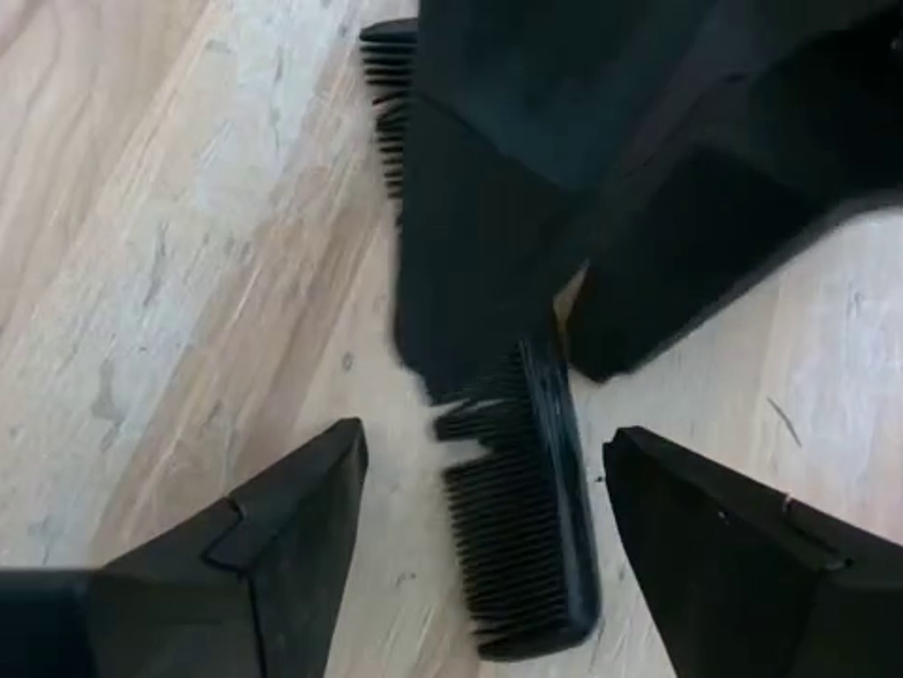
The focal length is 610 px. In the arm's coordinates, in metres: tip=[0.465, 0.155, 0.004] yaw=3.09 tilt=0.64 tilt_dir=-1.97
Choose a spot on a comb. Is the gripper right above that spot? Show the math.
Comb: pixel (522, 500)
Spot straight below the gripper: (474, 446)
Gap right in the image ~ 0.009 m
Gap up in the image ~ -0.010 m
Image right, in the arm's axes = (cos(yaw), sin(yaw)) = (cos(3.09), sin(3.09)) = (-0.999, 0.052)
Image up, in the arm's axes = (-sin(yaw), cos(yaw)) = (-0.052, -0.999)
Move = gap right * image right + gap up * image up = 0.009 * (-0.999, 0.052) + (-0.010) * (-0.052, -0.999) = (-0.008, 0.010) m
Goal = tip + move = (0.465, 0.155) + (-0.008, 0.010) = (0.457, 0.165) m
Length of the move = sqrt((-0.008)**2 + 0.010**2) = 0.013 m
Lined up (within 0.02 m)? 0.013 < 0.02, so yes
